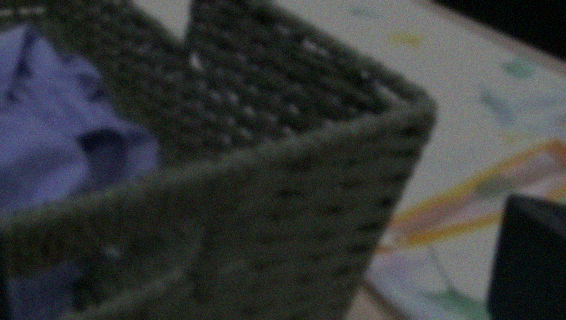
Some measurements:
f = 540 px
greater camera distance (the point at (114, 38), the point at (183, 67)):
the point at (114, 38)
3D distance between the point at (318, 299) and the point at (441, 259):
12.0 cm
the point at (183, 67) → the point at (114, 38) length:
9.0 cm
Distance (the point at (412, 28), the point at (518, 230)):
57.7 cm
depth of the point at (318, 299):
21.8 cm
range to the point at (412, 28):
63.8 cm
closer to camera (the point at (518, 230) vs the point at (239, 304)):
the point at (518, 230)
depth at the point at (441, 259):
31.3 cm
